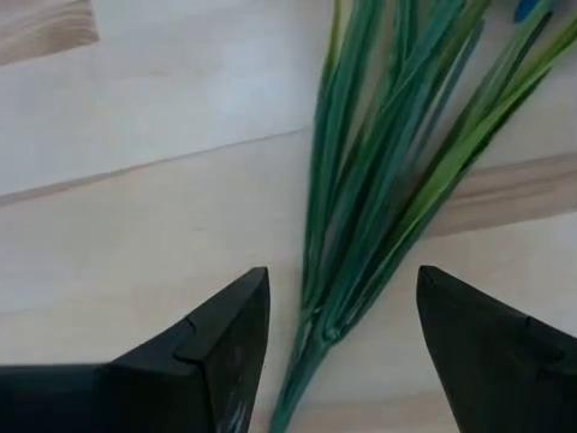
From the camera's point of view, is the spot at pixel column 24, row 325 more than 0.1 metres away? Return a boolean. true
The spot at pixel column 280, row 158 is how far from the camera? Use a full sentence. The spot at pixel column 280, row 158 has a depth from the camera of 0.135 metres.
camera to the spot at pixel column 49, row 202 distance pls
Use a full sentence. The picture puts the spot at pixel column 49, row 202 at a depth of 0.150 metres.
